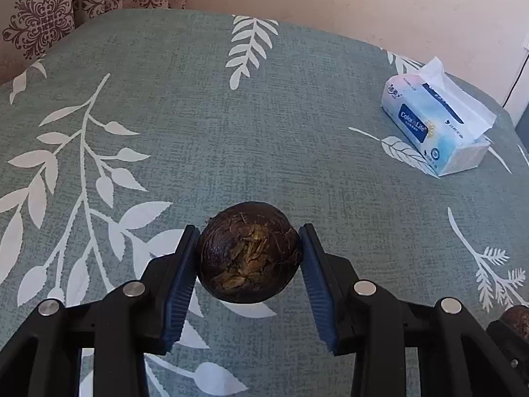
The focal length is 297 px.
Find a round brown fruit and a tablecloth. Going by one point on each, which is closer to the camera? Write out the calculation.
Round brown fruit: at (249, 252), depth ≈ 9.8 cm
Tablecloth: at (253, 109), depth ≈ 29.0 cm
Depths: 9.8 < 29.0
Closer: round brown fruit
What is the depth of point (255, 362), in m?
0.135
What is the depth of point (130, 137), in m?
0.235
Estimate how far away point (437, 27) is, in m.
0.902
